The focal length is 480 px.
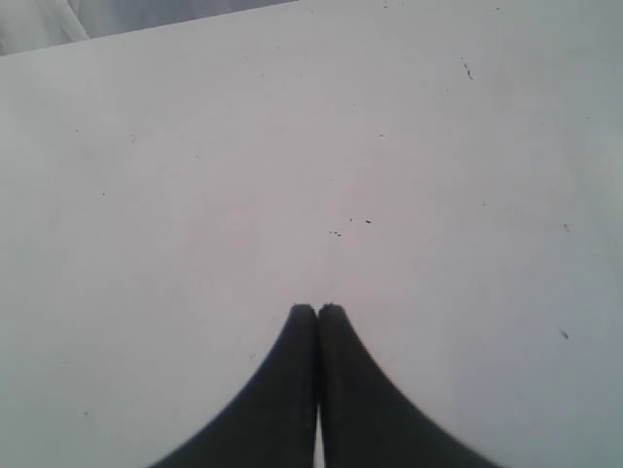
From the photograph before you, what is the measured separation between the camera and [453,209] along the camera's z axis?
1.009 ft

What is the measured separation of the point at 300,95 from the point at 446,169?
0.561 ft

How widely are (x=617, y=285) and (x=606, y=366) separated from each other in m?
0.049

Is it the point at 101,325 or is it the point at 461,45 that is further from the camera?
the point at 461,45

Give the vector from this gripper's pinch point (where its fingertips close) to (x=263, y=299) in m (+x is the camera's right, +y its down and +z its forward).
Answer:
(-0.029, 0.020, 0.162)

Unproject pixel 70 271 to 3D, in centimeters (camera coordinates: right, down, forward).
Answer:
(-16.4, 4.1, 33.0)

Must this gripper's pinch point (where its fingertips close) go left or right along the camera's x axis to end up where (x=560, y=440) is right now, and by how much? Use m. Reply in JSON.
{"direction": "right", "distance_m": 0.102}

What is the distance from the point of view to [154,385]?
10.00 inches

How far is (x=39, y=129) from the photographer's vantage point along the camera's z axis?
1.631 ft

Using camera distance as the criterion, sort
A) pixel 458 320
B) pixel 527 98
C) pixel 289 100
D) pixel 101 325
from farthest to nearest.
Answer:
1. pixel 289 100
2. pixel 527 98
3. pixel 101 325
4. pixel 458 320

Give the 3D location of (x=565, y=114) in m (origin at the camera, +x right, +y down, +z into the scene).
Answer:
(0.188, -0.072, 0.358)

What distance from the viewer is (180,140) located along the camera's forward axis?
1.405 feet

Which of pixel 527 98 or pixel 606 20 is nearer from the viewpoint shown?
pixel 527 98

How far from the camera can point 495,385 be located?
22.2cm

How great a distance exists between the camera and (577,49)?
41.8 cm

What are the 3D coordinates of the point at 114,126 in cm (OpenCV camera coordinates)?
(-19.1, -8.4, 47.1)

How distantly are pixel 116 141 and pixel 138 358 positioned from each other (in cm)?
24.8

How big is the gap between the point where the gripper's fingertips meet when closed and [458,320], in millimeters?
152

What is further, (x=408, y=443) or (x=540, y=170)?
(x=540, y=170)

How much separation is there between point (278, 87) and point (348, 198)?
0.182m

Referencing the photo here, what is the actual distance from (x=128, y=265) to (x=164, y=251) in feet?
0.082

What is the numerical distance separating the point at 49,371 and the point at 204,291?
95mm

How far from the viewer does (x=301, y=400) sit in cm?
7.6

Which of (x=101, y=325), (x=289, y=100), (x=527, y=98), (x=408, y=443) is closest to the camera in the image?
(x=408, y=443)

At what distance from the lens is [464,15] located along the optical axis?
0.500 m

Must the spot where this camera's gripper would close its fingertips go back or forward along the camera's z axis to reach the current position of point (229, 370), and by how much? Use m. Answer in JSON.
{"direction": "forward", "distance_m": 0.132}

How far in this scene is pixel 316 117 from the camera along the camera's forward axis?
41.5 centimetres
